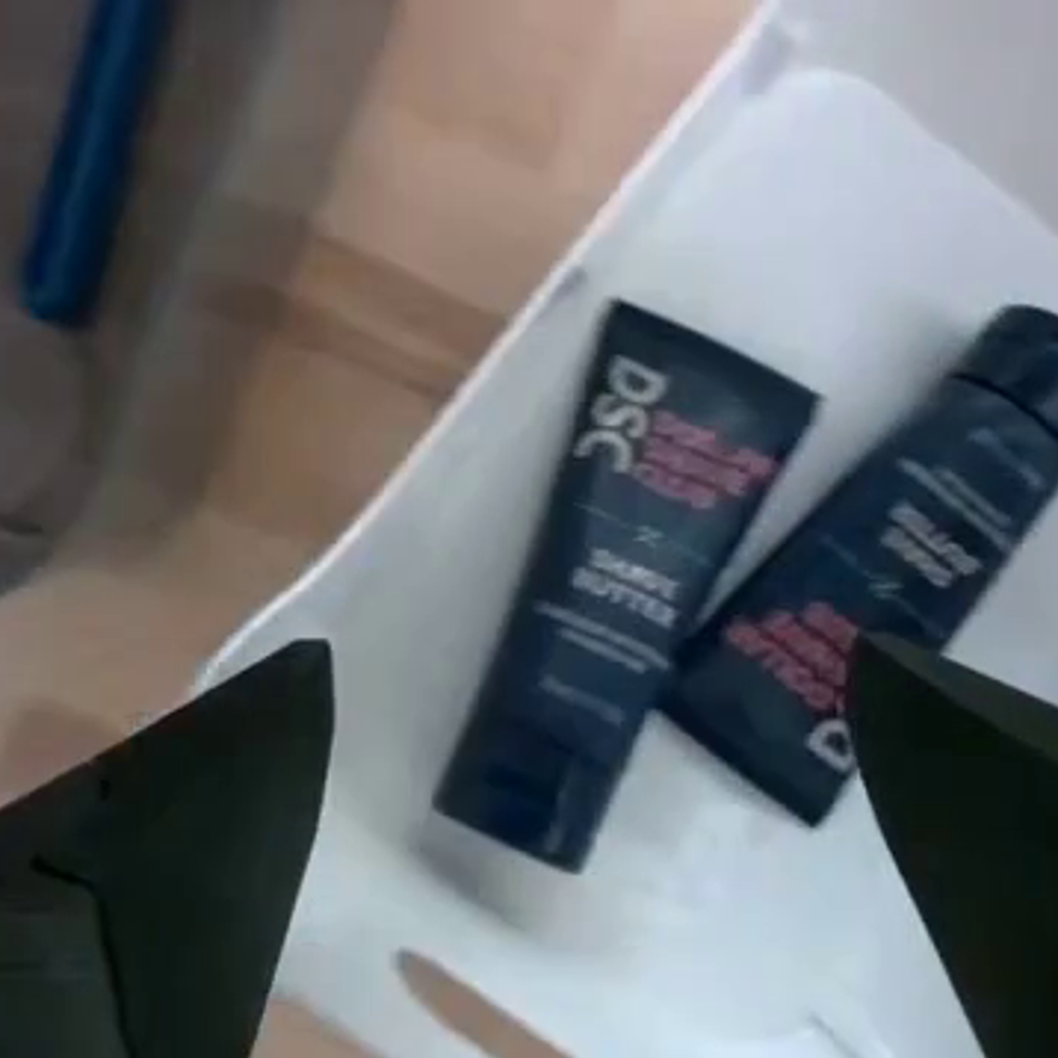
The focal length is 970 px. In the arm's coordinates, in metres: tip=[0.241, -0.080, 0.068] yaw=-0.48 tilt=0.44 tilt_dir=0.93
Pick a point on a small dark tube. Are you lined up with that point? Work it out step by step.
Small dark tube: at (693, 415)
Where the gripper would land: (561, 661)
Offset right in the image ≈ 0.027 m
Offset up in the image ≈ 0.046 m
Image right, in the arm's axes = (cos(yaw), sin(yaw)) = (cos(-0.48), sin(-0.48)) = (0.887, -0.462)
Image up, in the arm's axes = (-sin(yaw), cos(yaw)) = (0.462, 0.887)
Move = offset right × image right + offset up × image up = 0.027 × (0.887, -0.462) + 0.046 × (0.462, 0.887) = (0.045, 0.028) m
Goal = tip + move = (0.241, -0.080) + (0.045, 0.028) = (0.286, -0.052) m
Length of the move = √(0.045² + 0.028²) = 0.053 m
Lined up (within 0.02 m)? 0.053 ≥ 0.02, so no
